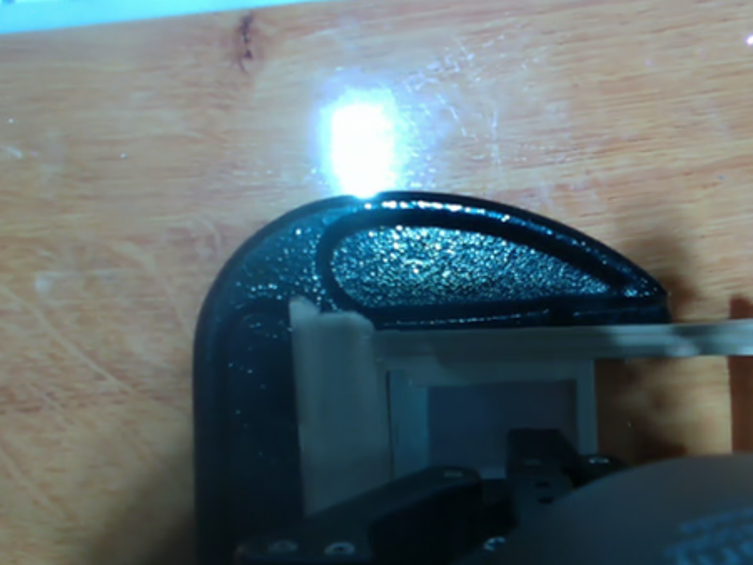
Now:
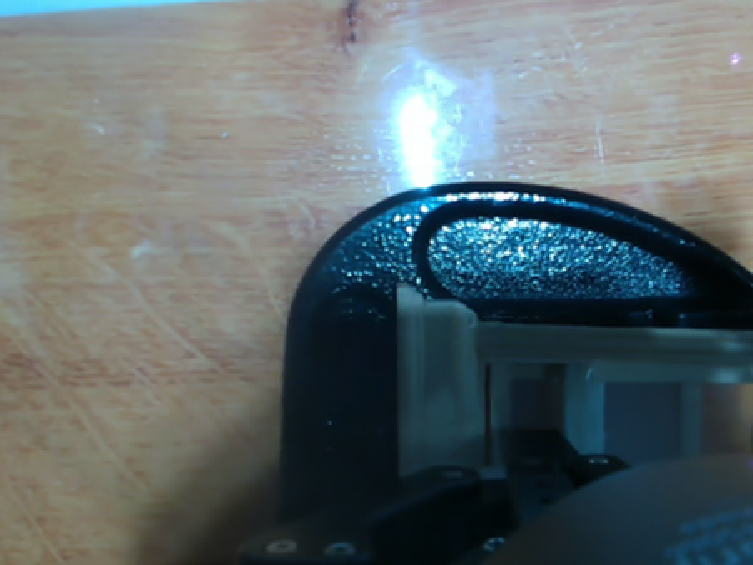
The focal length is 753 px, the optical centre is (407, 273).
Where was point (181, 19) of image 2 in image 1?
[74, 41]
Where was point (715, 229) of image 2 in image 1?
[609, 229]
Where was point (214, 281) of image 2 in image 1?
[121, 302]
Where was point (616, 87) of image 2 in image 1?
[510, 95]
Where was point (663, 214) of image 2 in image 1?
[558, 217]
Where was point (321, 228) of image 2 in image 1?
[226, 244]
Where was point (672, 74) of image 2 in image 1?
[562, 80]
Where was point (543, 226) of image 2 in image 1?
[443, 233]
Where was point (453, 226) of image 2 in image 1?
[355, 236]
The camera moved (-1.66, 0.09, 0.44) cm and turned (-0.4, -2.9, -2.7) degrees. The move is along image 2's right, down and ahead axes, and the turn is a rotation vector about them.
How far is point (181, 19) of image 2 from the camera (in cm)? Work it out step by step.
In image 1: (74, 41)
Lens distortion: small
Without the rotation = (74, 41) rotated by (0.4, 2.9, 2.7) degrees = (129, 26)
Shift in x = 129 - 181 = -52 px
Pixels from centre = 129 - 407 = -278 px
Depth = (focal length · move right - pixels from centre · move ahead) / shift = (753 · (-1.66) - (-278) · 0.44) / (-52) = (-1249.98 - (-122.32)) / (-52) = -1127.66 / (-52) = 21.7 cm
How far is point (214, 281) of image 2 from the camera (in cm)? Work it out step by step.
In image 1: (121, 302)
Lens distortion: small
Without the rotation = (121, 302) rotated by (0.4, 2.9, 2.7) degrees = (163, 284)
Shift in x = 163 - 214 = -51 px
Pixels from centre = 163 - 407 = -244 px
Depth = (focal length · move right - pixels from centre · move ahead) / shift = (753 · (-1.66) - (-244) · 0.44) / (-51) = (-1249.98 - (-107.36)) / (-51) = -1142.62 / (-51) = 22.4 cm
